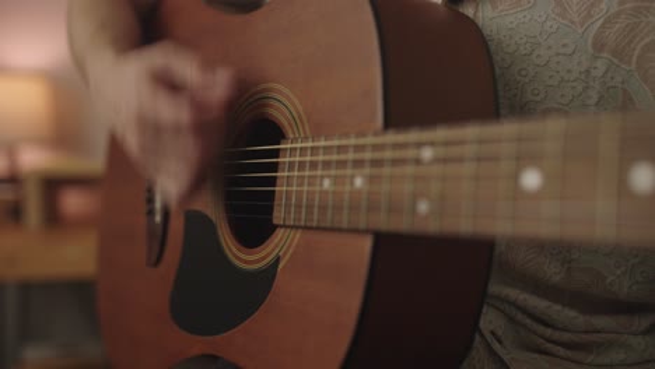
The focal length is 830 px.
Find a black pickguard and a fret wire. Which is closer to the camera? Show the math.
Black pickguard: pixel (214, 283), depth ≈ 64.3 cm
Fret wire: pixel (469, 182), depth ≈ 43.7 cm
Comparison: 43.7 < 64.3
Closer to the camera: fret wire
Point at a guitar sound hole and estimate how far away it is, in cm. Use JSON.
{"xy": [252, 183], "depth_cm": 63.6}
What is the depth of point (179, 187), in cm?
67.6
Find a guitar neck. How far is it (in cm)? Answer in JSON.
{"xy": [480, 179], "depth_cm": 43.3}
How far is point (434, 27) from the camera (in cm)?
55.6
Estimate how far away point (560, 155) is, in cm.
40.5
